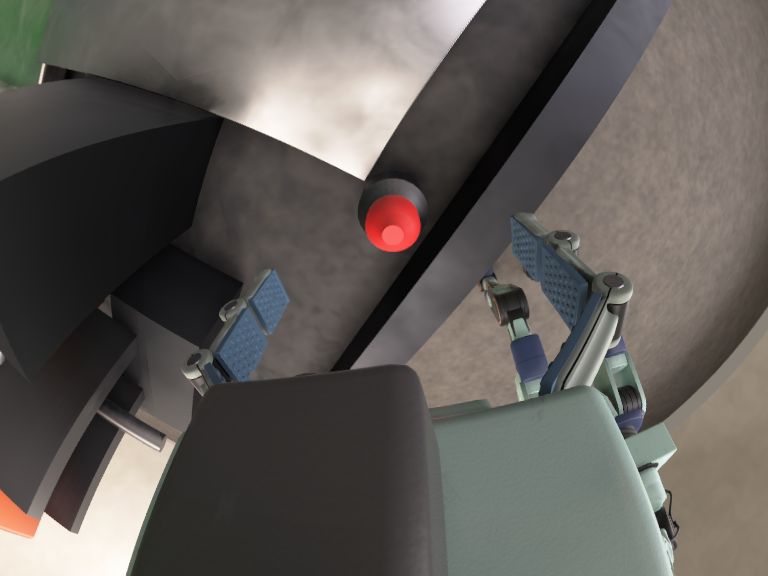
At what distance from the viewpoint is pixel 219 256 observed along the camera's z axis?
0.339m

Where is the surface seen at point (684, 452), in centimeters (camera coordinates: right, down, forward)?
(390.1, 213.6, 215.5)

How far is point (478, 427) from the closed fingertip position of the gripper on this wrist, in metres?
0.133

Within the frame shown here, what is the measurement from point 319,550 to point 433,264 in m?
0.262

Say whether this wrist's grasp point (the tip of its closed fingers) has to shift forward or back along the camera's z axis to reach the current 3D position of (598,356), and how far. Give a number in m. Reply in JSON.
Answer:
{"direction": "back", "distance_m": 0.098}

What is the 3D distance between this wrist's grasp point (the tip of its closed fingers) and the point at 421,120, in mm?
167

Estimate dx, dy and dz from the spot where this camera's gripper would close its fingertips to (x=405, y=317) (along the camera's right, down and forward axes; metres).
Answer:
(0.017, 0.046, 0.132)

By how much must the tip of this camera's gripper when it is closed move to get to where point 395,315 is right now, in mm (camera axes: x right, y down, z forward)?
(7, 44, 131)

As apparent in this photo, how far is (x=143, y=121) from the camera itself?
0.155 meters

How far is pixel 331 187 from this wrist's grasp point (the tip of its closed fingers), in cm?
16.0

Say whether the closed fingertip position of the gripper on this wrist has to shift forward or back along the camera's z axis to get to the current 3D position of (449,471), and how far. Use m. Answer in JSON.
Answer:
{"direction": "back", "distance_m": 0.132}

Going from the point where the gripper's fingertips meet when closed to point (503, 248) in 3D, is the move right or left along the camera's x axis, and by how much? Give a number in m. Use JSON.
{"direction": "right", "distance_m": 0.103}

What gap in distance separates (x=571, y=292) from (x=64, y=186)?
0.840 feet

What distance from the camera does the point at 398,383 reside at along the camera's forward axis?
0.102ft

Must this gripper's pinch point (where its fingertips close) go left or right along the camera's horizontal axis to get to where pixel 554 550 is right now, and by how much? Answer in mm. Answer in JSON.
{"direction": "right", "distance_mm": 17}

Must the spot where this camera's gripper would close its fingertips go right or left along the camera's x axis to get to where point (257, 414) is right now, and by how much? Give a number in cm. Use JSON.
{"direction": "left", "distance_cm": 1.9}

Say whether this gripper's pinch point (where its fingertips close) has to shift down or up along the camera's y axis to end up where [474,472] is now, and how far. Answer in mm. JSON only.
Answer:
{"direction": "down", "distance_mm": 44}

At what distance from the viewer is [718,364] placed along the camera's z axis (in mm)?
1800

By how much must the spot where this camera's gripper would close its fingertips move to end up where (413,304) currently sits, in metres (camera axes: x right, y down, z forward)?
(0.024, 0.032, 0.124)

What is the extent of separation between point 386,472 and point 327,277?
33.6cm
